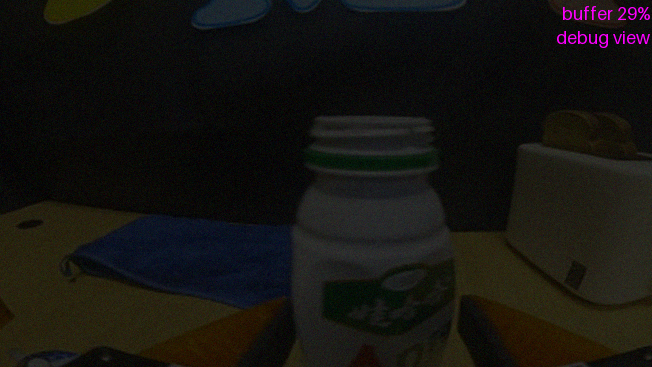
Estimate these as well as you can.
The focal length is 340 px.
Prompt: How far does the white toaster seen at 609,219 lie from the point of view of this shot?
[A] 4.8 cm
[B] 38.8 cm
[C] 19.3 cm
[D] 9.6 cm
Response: [C]

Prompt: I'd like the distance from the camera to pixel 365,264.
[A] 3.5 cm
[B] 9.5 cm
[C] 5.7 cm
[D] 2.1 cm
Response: [B]

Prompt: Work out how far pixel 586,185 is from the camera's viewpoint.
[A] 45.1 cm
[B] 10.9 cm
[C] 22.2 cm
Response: [C]

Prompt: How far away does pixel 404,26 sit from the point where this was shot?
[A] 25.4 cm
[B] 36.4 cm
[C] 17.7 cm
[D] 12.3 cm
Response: [B]

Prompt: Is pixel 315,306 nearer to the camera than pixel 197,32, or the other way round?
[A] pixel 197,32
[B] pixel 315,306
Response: [B]

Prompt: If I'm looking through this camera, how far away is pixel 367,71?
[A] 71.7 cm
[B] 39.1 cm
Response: [B]

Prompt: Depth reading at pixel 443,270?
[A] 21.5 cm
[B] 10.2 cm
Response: [B]

